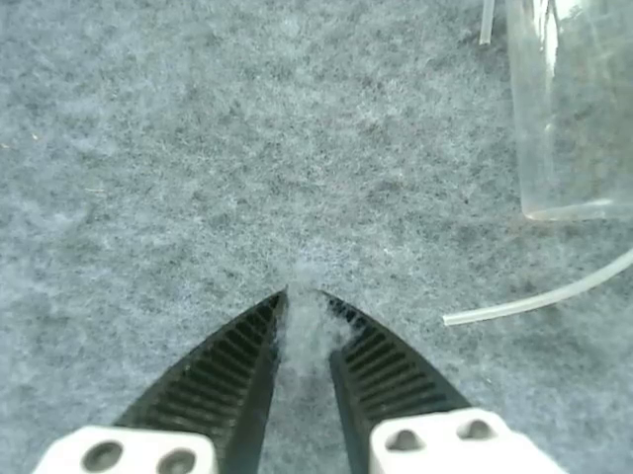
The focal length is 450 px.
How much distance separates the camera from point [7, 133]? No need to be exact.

It's about 14 cm away.

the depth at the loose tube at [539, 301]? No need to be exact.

It's roughly 13 cm from the lens.

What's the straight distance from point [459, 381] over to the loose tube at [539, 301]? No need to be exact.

My estimate is 3 cm.

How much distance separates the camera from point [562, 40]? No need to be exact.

It's roughly 14 cm from the lens.

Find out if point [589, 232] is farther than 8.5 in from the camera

no

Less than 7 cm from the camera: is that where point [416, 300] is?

no

